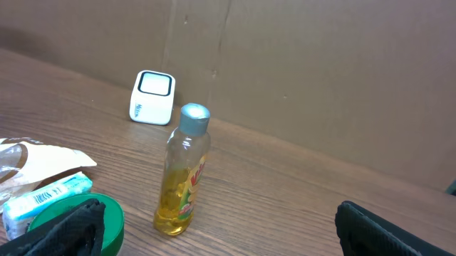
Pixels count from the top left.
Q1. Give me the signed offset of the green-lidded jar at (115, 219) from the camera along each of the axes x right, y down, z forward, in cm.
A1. (-9.3, 7.8, 19.3)

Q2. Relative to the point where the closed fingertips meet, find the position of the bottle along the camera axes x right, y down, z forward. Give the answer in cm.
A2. (-3.8, -2.0, 14.4)

